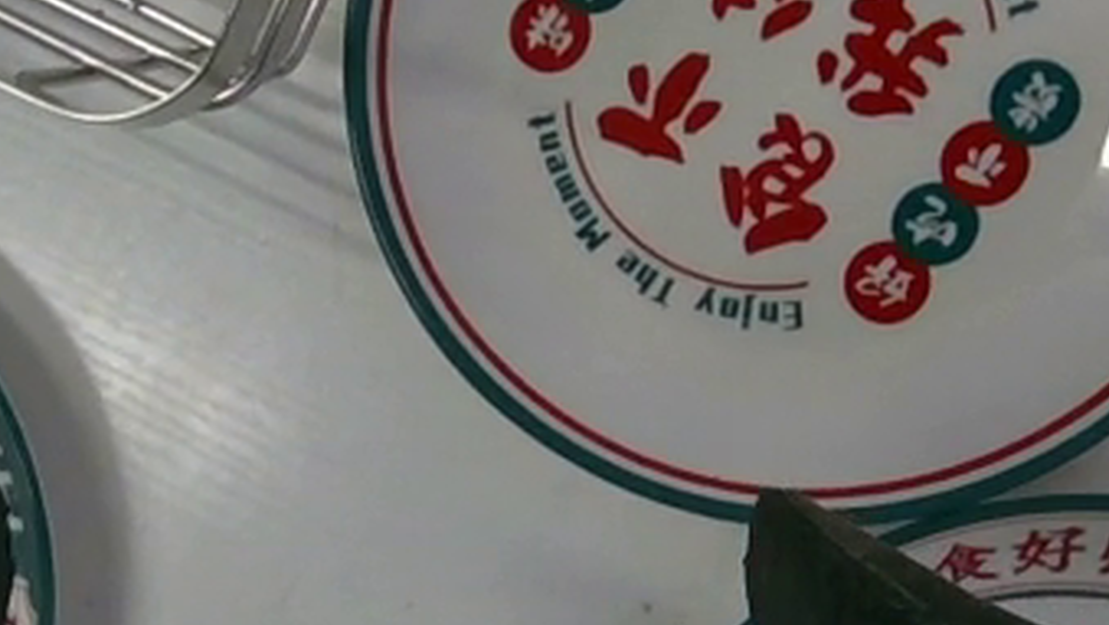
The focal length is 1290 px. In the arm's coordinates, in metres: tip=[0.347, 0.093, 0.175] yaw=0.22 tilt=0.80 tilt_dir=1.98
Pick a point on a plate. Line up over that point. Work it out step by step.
Plate: pixel (839, 86)
Spot straight below the gripper: (523, 381)
Offset right in the image: about 0.068 m
Offset up in the image: about 0.066 m
Image right, in the arm's axes = (cos(yaw), sin(yaw)) = (cos(0.22), sin(0.22)) = (0.976, 0.218)
Image up, in the arm's axes = (-sin(yaw), cos(yaw)) = (-0.218, 0.976)
Move = offset right * image right + offset up * image up = 0.068 * (0.976, 0.218) + 0.066 * (-0.218, 0.976) = (0.052, 0.079) m
New position = tip + move = (0.347, 0.093) + (0.052, 0.079) = (0.399, 0.172) m
Distance to move = sqrt(0.052^2 + 0.079^2) = 0.095 m
Lined up to begin with (within 0.02 m)? 0.095 >= 0.02, so no
